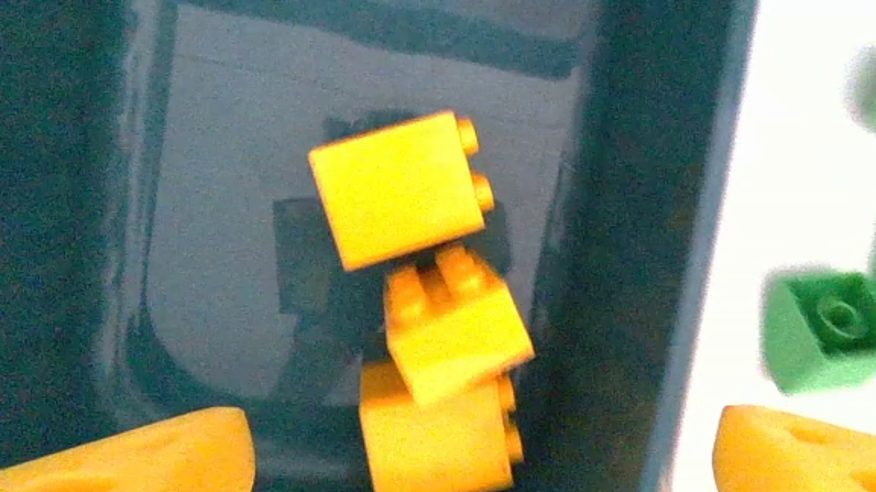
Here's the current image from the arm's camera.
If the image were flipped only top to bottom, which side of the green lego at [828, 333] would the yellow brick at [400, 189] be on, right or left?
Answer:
Left.
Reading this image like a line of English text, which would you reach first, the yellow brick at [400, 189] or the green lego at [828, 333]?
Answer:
The yellow brick.
